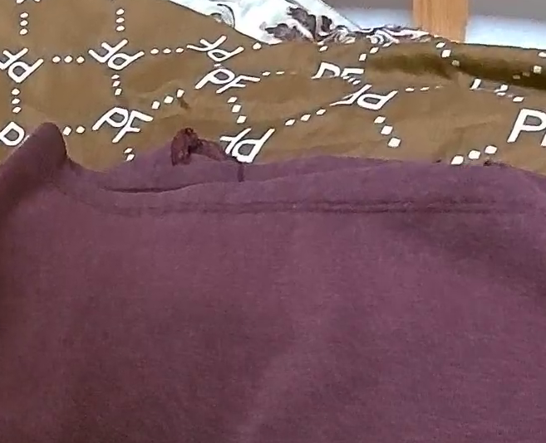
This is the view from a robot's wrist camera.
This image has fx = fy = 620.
[request] Give me the range from the camera to the spot at pixel 7,61. A rough figure will do.
[reply] 0.40 m.
[request] Can you tell how far the spot at pixel 208,327 is from the camera? A rough figure will do.
[reply] 0.20 m.
[request] what is distance of the spot at pixel 362,144 to the camera
A rough figure will do.
[reply] 0.31 m.
[request] Estimate the camera's range to the spot at pixel 356,196. A rough figure will do.
[reply] 0.26 m.
[request] Can you estimate how far the spot at pixel 362,144 is from the spot at pixel 351,242? A rough figure will do.
[reply] 0.09 m.
[request] Distance of the spot at pixel 351,242 from the lens? A rough figure will do.
[reply] 0.24 m.
